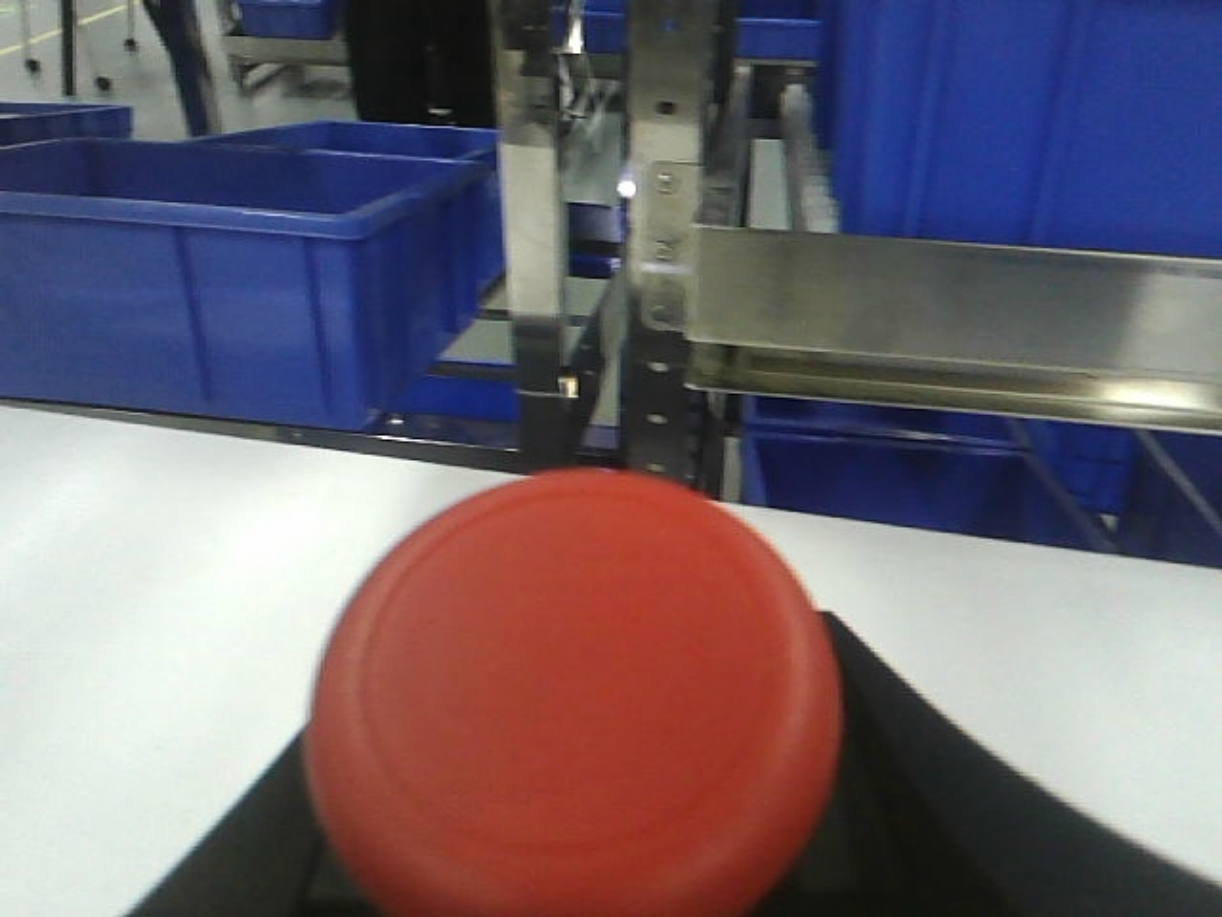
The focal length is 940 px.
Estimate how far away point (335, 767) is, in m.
0.071
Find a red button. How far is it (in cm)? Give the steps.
Position in the image: (579, 696)
Edge pixels: (316, 694), (839, 694)
Apparent size = 839 - 316 = 523 px
Actual size ~ 4.2 cm
Distance from the camera = focal length * actual size / apparent size = 940 * 4.2 / 523 = 7.5 cm
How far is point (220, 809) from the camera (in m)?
0.420
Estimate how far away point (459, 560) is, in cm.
8.5
